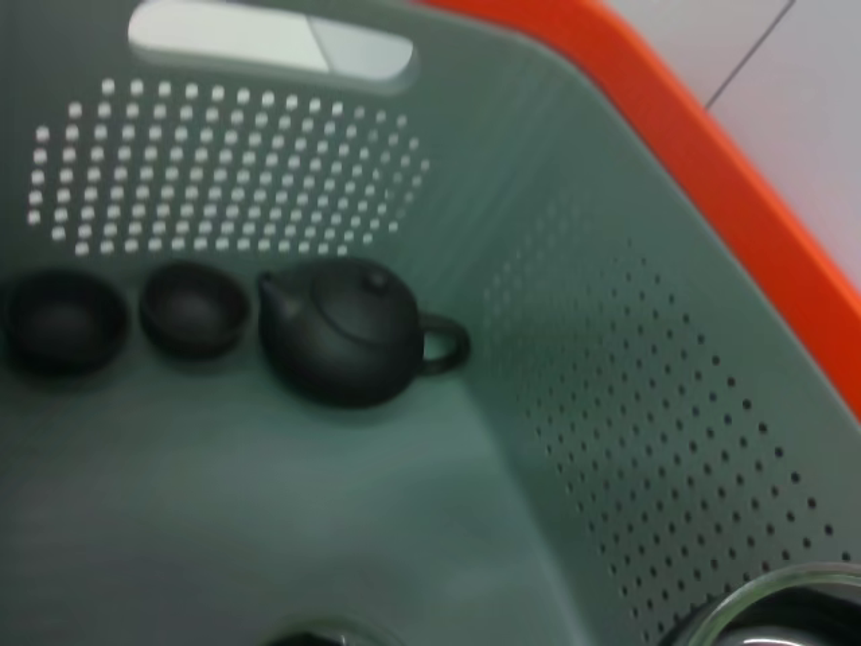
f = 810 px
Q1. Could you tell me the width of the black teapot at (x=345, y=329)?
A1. 70 millimetres

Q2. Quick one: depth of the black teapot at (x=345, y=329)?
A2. 365 millimetres

